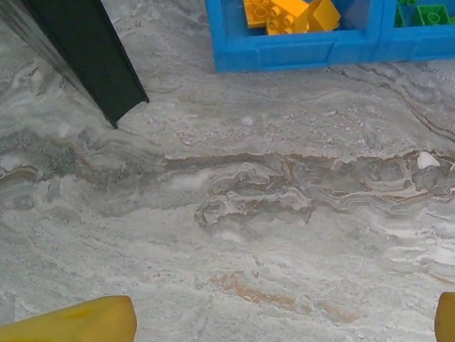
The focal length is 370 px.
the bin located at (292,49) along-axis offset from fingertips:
0.286 m
